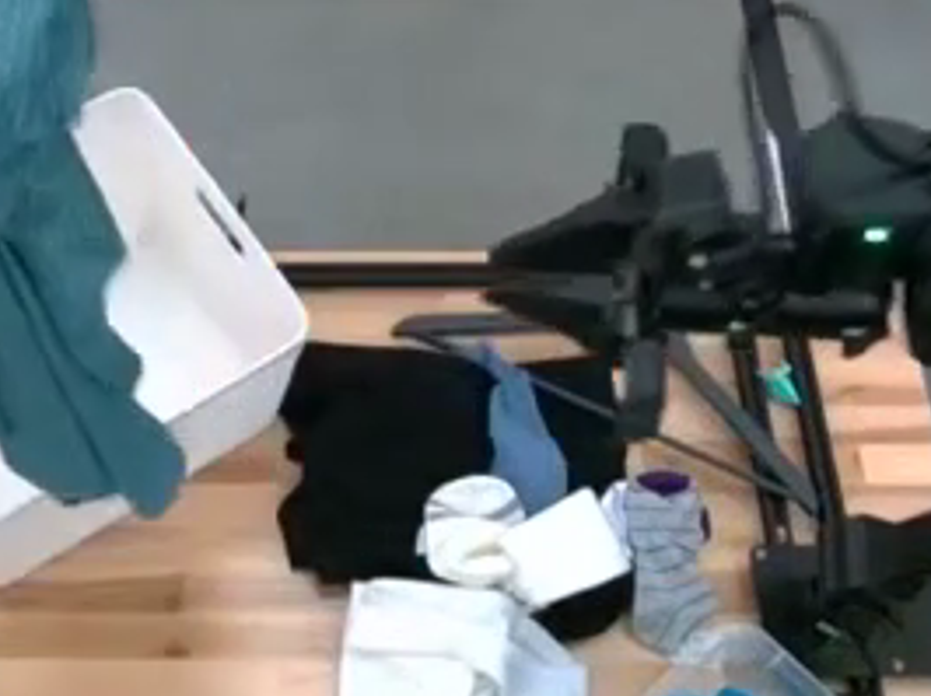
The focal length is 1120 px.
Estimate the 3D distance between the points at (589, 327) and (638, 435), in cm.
7.1
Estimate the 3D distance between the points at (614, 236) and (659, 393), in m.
0.117
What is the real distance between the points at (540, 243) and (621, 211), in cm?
4.6
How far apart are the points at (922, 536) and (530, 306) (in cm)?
44.6
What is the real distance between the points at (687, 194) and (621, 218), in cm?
7.4
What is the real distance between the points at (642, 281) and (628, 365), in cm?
6.4
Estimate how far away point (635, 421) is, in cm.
57.4
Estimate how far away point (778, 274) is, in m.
0.579
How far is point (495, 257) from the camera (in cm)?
64.3
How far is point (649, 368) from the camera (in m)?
0.556
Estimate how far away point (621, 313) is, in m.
0.592
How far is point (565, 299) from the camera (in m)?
0.603
